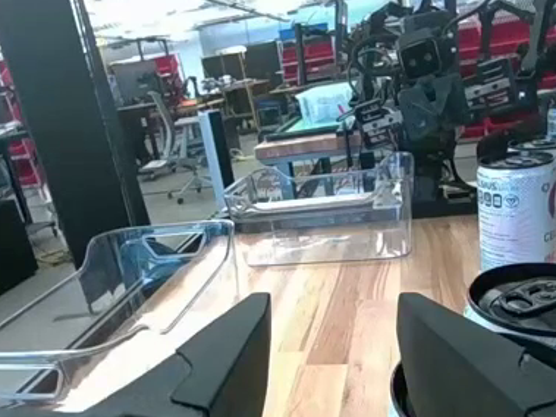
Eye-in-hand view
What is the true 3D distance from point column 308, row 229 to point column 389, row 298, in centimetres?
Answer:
~18.2 centimetres
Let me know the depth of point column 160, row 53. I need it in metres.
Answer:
It's roughly 4.538 metres from the lens.
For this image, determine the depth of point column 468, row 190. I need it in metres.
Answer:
Around 0.744 metres.
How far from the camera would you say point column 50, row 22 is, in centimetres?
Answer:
It's 241.3 centimetres away.
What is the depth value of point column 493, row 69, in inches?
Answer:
Depth: 20.9 inches.
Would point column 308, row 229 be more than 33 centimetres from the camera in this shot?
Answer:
Yes.
